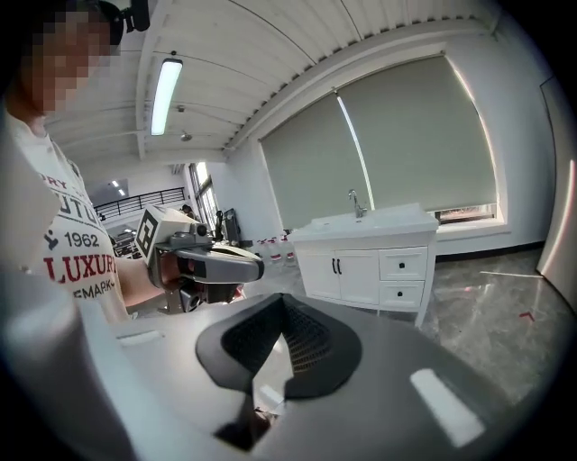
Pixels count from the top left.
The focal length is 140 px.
Input: Check whether the distance from the camera to the spot at (x=213, y=173) is below 6.9 feet.
A: Yes
B: No
Output: B
Input: What's the depth of the spot at (x=353, y=125) in this frame?
A: 2 feet
B: 5 feet
C: 8 feet
D: 3 feet
Output: B
Input: 2 feet: is the spot at (x=398, y=180) farther than that from the camera?
A: No
B: Yes
Output: B
Input: Is the spot at (x=347, y=284) at a shallower depth than the spot at (x=239, y=110)?
A: No
B: Yes
Output: B
Input: Nearer to camera: the spot at (x=347, y=106), or the spot at (x=202, y=140)?
A: the spot at (x=202, y=140)
B: the spot at (x=347, y=106)
Output: B
